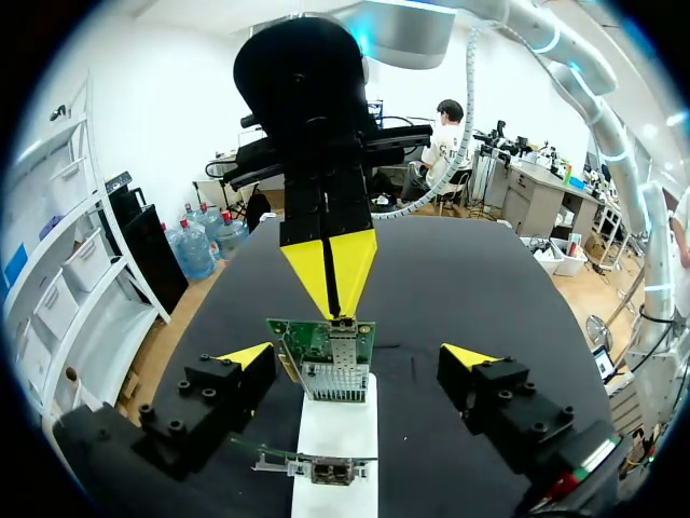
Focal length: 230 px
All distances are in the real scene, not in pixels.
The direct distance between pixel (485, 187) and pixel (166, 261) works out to 2.87 m.
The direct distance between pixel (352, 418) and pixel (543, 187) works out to 1.97 m.
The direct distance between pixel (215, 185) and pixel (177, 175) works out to 0.54 m.
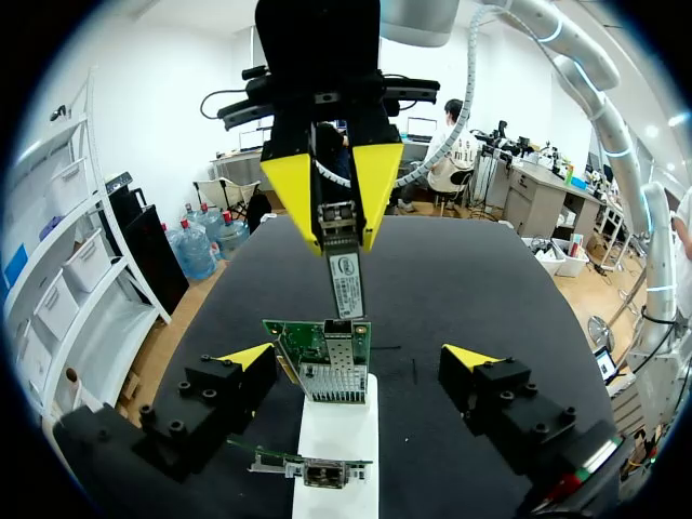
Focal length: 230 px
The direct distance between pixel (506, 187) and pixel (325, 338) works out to 2.21 m.
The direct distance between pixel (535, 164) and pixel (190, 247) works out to 3.42 m.
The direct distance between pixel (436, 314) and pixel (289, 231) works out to 0.37 m.
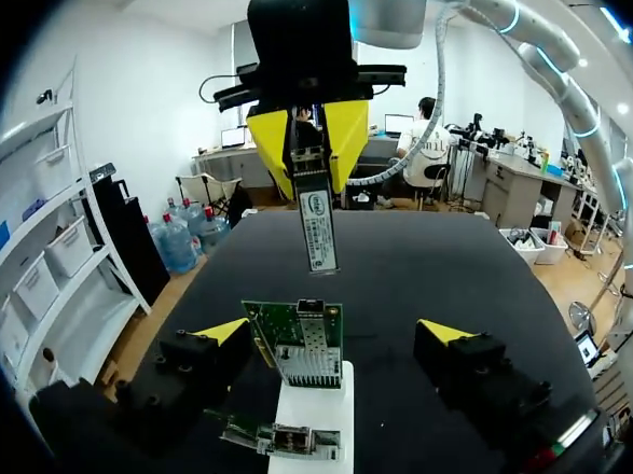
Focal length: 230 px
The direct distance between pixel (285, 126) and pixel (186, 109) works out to 2.75 m.
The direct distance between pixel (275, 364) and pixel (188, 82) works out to 2.96 m.
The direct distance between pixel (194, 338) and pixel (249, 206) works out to 2.25 m.
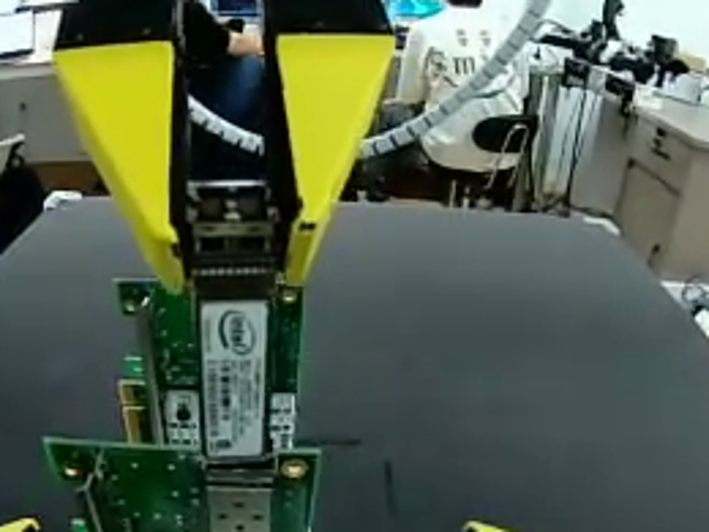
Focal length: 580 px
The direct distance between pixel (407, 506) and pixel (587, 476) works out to 0.12 m.
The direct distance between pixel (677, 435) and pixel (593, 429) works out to 0.08 m.
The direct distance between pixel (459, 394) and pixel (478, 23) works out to 1.91 m.
